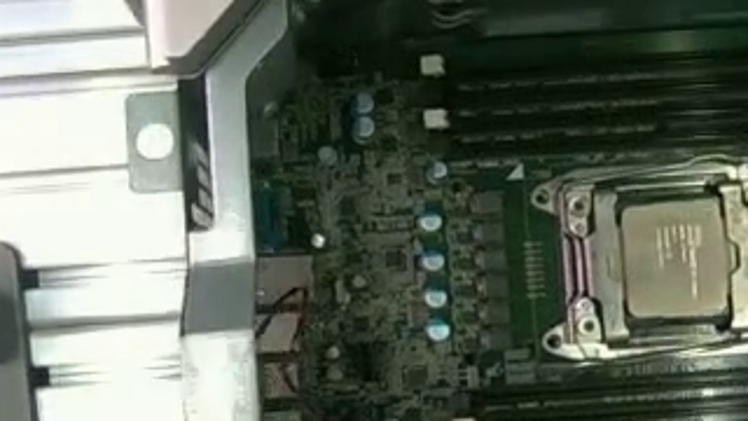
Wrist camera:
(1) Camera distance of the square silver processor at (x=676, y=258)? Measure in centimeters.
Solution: 35.2
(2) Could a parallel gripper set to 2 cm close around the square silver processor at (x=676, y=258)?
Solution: No
